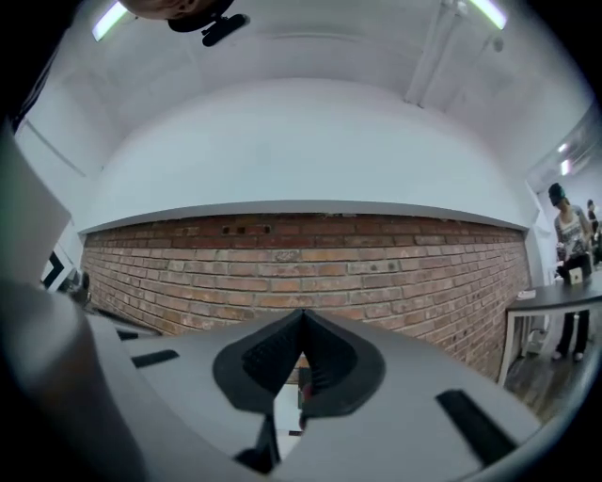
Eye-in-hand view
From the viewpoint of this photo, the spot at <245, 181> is five hundred fifteen millimetres away.
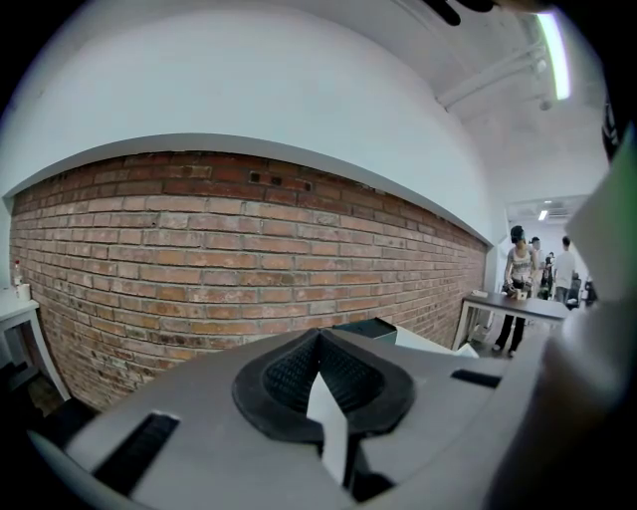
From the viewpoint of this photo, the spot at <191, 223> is four hundred one millimetres away.
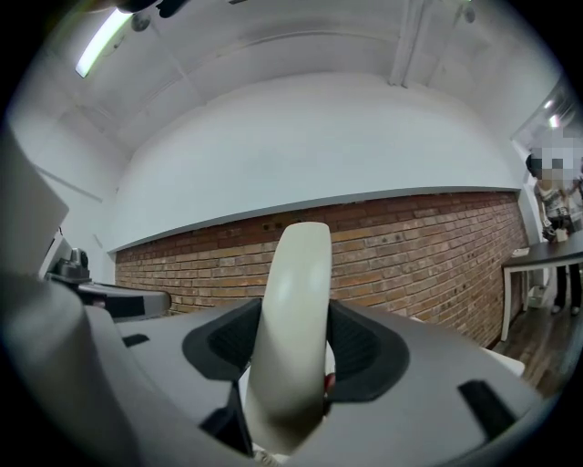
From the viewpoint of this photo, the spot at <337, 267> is six hundred eighty-four millimetres away.
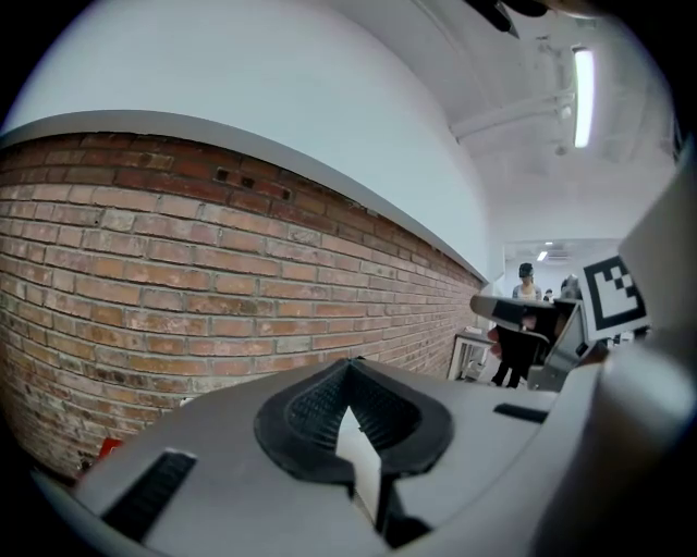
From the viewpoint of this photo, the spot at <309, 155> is three hundred fifty-seven millimetres away.
